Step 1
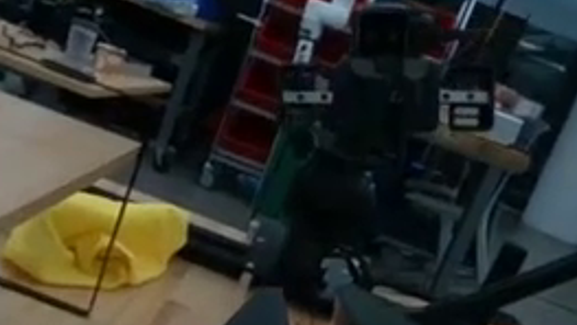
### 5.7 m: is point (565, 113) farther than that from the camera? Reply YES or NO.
NO

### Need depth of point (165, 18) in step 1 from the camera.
About 3.73 m from the camera.

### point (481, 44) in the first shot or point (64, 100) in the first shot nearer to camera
Should be point (64, 100) in the first shot.

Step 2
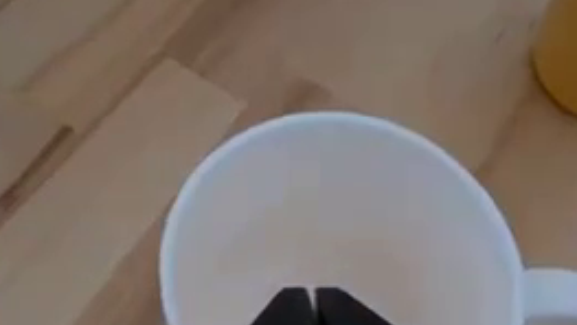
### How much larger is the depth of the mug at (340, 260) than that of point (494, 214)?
0.04 m.

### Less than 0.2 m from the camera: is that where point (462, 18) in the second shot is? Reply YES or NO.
NO

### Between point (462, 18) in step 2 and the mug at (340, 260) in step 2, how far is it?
I'd say 0.17 m.

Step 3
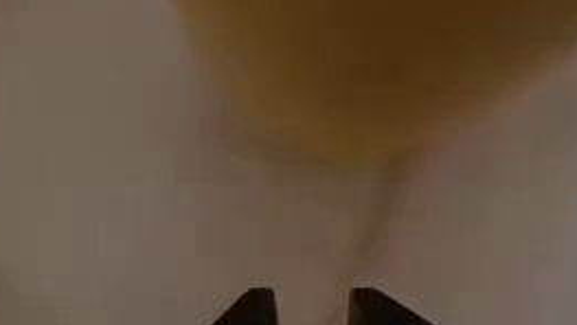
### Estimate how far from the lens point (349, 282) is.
Point (349, 282) sits about 0.16 m away.

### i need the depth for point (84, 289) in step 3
It's roughly 0.16 m from the lens.

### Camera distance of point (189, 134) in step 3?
It's about 0.17 m away.

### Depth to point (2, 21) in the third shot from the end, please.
Close to 2.47 m.

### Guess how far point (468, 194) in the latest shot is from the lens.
Roughly 0.17 m from the viewpoint.

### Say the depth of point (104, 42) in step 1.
Depth: 2.32 m.

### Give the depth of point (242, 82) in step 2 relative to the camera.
I'd say 0.31 m.

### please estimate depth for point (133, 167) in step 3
Estimated at 0.17 m.

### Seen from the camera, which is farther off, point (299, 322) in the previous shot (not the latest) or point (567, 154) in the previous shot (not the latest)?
Point (567, 154) in the previous shot (not the latest), I'd say.

